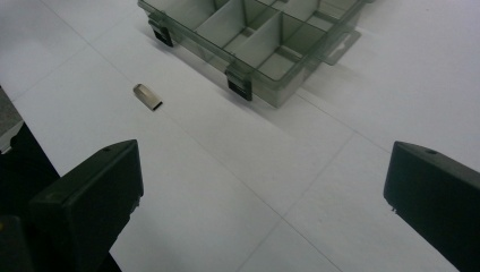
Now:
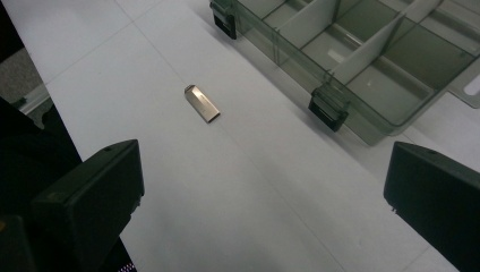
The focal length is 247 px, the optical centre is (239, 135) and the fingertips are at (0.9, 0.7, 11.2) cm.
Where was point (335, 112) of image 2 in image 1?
[241, 82]
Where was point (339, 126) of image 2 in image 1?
[250, 96]
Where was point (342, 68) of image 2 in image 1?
[242, 50]
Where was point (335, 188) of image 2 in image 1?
[254, 143]
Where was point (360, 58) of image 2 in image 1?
[257, 43]
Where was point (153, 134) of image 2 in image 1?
[108, 127]
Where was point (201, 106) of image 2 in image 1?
[147, 99]
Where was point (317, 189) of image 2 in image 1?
[240, 146]
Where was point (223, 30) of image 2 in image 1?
[162, 41]
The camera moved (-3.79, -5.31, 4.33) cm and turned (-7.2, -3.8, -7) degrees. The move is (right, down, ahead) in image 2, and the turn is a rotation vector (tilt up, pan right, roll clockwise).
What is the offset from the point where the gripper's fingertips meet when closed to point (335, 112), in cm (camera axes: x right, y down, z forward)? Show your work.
In image 1: (241, 82)
Lens distortion: small
Corrected for the turn = (241, 82) rotated by (7.2, 3.8, 7) degrees = (266, 50)
Parallax in x = 266 - 335 = -69 px
Pixels from centre = 266 - 239 = 27 px
Depth = (focal length * move right - pixels from centre * move ahead) / parallax = (247 * (-3.79) - 27 * 4.33) / (-69) = (-936.13 - 116.91) / (-69) = -1053.04 / (-69) = 15.3 cm
Right of the camera = (x - centre x) * depth / focal length = (335 - 239) * 15.3 / 247 = 5.9 cm
Down from the camera = (y - centre y) * depth / focal length = (112 - 135) * 15.3 / 247 = -1.4 cm
Offset = (right, down, depth) - fingertips = (5.9, -1.4, 15.3) - (0.9, 0.7, 11.2) = (5.0, -2.1, 4.1) cm
Would closing now pinch that exact spot? no
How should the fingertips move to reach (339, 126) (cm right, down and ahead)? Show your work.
In image 1: (250, 96)
Lens distortion: small
Corrected for the turn = (250, 96) rotated by (7.2, 3.8, 7) degrees = (274, 66)
Parallax in x = 274 - 339 = -65 px
Pixels from centre = 274 - 239 = 35 px
Depth = (focal length * move right - pixels from centre * move ahead) / parallax = (247 * (-3.79) - 35 * 4.33) / (-65) = (-936.13 - 151.55) / (-65) = -1087.68 / (-65) = 16.7 cm
Right of the camera = (x - centre x) * depth / focal length = (339 - 239) * 16.7 / 247 = 6.8 cm
Down from the camera = (y - centre y) * depth / focal length = (126 - 135) * 16.7 / 247 = -0.6 cm
Offset = (right, down, depth) - fingertips = (6.8, -0.6, 16.7) - (0.9, 0.7, 11.2) = (5.9, -1.3, 5.5) cm
Would closing now pinch that exact spot? no
